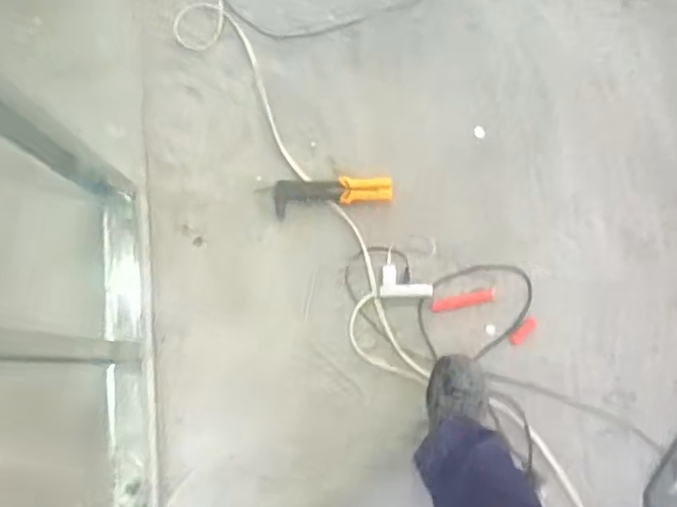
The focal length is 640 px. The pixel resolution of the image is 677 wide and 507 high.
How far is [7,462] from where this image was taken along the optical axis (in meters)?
1.362

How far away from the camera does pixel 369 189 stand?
1415 mm

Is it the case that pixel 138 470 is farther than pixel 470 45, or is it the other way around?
pixel 470 45

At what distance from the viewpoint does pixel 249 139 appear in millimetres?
1504

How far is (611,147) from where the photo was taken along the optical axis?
1.448m

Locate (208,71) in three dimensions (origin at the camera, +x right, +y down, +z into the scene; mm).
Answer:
(-307, -431, 1528)

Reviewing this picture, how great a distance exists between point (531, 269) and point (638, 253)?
25.1 cm

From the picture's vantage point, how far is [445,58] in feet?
4.842

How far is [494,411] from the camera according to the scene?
4.456 feet

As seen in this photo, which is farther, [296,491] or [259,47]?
[259,47]

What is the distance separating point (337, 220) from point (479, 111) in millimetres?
417

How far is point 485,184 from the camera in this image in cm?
145.9

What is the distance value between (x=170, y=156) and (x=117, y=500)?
0.759 m

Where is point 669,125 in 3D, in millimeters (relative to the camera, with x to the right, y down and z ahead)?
(749, -290, 1426)

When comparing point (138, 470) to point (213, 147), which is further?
point (213, 147)

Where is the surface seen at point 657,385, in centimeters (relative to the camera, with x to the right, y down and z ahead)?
(69.7, 28.8, 136.7)

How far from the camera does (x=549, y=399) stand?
137.7 cm

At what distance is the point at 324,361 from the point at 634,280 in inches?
28.41

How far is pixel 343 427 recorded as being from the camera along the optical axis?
1395mm

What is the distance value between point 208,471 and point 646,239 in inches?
43.25

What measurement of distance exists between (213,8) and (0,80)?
1.701 ft
